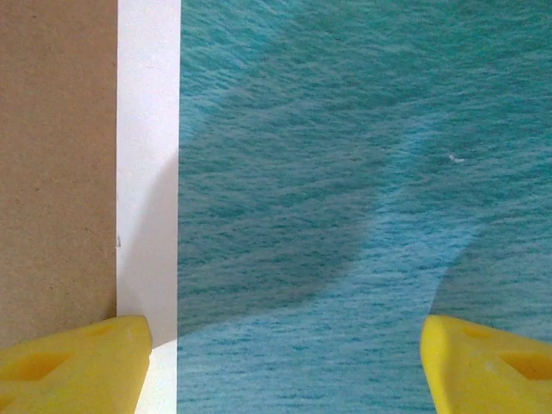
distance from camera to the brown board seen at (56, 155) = 3.3 inches
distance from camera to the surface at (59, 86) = 3.4 inches
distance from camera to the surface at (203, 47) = 3.7 inches
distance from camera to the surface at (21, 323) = 3.3 inches
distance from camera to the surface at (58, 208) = 3.4 inches
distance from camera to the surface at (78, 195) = 3.4 inches
